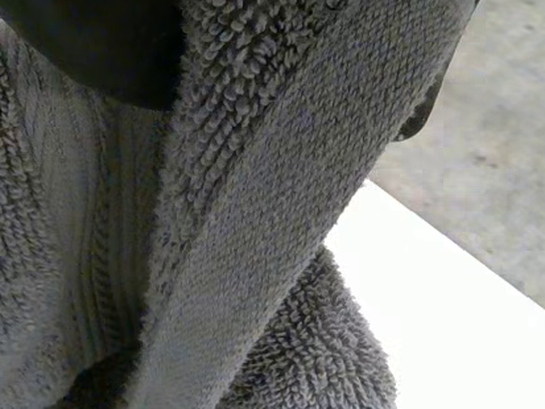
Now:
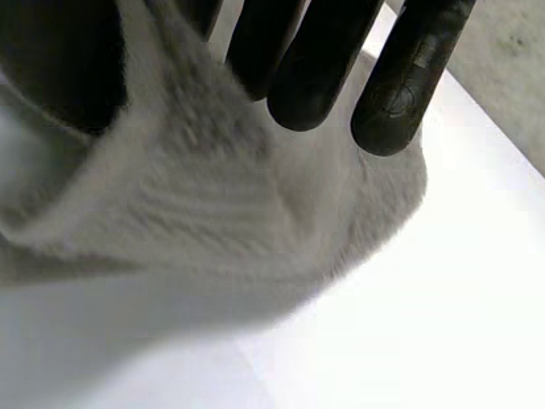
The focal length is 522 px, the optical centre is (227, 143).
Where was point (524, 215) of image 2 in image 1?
[360, 227]
